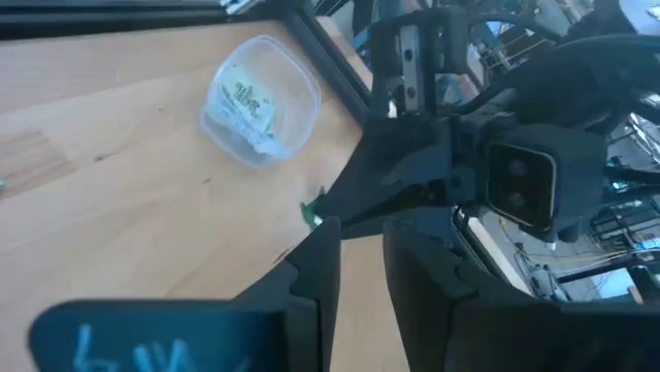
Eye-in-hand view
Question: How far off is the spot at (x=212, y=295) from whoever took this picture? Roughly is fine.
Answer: 23 cm

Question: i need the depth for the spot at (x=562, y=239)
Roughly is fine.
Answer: 17 cm

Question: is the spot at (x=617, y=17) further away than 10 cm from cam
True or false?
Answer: True

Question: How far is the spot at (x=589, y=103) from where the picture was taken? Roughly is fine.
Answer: 19 cm

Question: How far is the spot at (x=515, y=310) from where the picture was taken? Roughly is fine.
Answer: 5 cm

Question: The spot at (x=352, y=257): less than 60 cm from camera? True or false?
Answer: True

